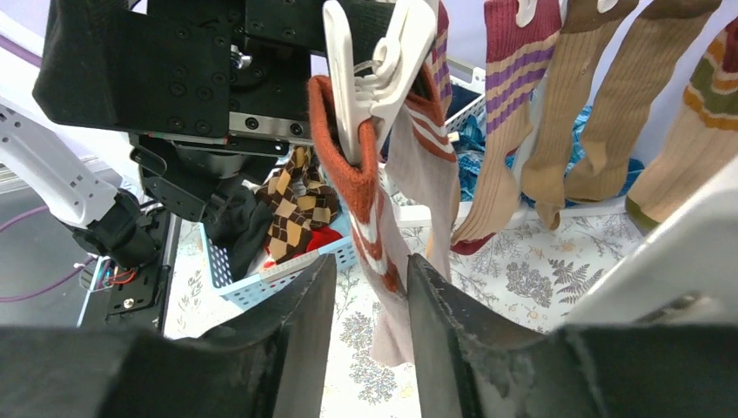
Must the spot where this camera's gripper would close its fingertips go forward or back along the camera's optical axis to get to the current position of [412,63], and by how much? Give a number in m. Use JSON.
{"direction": "back", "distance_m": 0.034}

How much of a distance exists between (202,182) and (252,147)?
4.62 inches

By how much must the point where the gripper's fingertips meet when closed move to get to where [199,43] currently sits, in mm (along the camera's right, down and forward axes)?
(-72, -90, 8)

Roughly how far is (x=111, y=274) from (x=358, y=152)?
2.170 ft

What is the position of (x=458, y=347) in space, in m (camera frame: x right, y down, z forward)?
(0.015, 0.023, 0.064)

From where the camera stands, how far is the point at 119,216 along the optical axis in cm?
52.4

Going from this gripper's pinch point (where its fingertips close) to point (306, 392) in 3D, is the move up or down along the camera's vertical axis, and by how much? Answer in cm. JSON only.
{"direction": "down", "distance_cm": 2.4}

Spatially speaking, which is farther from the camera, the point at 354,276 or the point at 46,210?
the point at 46,210

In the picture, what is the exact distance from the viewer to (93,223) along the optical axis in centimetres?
49.7

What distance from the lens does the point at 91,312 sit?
22.49 inches

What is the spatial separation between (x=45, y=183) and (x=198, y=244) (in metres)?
0.24

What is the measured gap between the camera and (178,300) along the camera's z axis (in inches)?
22.43

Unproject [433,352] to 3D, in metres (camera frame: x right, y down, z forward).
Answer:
(0.014, 0.032, 0.087)

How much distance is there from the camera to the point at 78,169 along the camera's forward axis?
45.3cm

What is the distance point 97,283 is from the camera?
1.981 feet

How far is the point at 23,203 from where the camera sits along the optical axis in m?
0.75

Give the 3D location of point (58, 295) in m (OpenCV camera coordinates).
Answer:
(-0.505, 0.132, 0.599)

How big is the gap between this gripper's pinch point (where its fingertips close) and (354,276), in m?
0.41

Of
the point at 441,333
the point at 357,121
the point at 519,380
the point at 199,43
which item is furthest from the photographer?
the point at 199,43

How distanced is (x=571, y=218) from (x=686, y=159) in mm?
179

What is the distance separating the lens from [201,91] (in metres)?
0.16

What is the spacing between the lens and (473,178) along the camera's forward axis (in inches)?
23.25

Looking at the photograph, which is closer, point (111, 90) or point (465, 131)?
point (111, 90)

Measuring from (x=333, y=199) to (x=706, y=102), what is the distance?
1.497 ft

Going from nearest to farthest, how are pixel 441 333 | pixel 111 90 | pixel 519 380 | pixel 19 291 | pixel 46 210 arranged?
1. pixel 519 380
2. pixel 441 333
3. pixel 111 90
4. pixel 19 291
5. pixel 46 210

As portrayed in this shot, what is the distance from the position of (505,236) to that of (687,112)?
0.26 metres

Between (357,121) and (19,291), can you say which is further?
(19,291)
